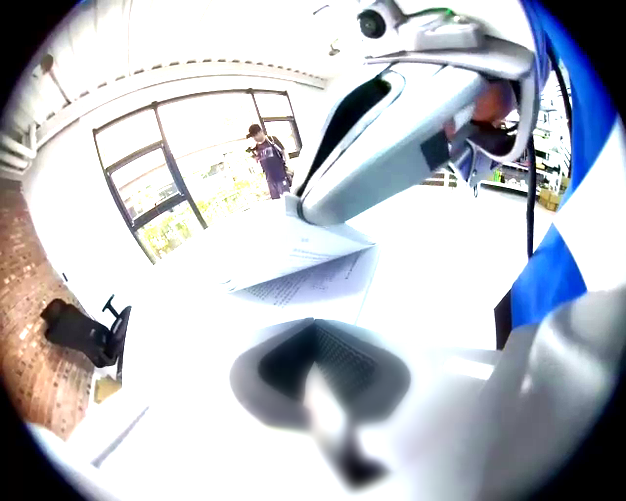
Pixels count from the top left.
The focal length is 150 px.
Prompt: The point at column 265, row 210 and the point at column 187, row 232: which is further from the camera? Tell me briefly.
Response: The point at column 187, row 232, it's more distant.

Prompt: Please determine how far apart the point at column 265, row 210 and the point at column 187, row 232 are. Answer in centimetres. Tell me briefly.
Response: My estimate is 214.7 cm.

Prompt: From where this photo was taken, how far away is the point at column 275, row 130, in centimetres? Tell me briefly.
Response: It's about 251.6 cm away.

